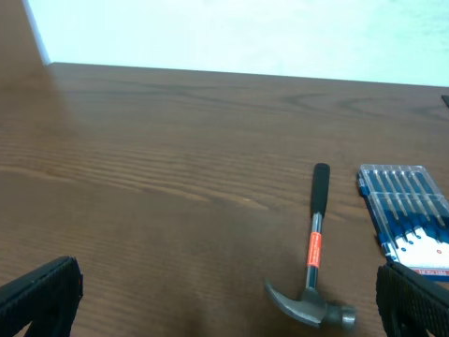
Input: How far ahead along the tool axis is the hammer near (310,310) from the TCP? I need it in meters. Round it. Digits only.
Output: 0.08
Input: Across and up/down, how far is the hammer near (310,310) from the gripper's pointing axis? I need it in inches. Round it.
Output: right: 2, down: 4
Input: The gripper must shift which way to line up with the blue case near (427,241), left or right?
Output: right
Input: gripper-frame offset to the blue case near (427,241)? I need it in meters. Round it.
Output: right: 0.17, down: 0.10, forward: 0.14
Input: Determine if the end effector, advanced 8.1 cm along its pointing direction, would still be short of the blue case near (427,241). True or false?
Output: True.
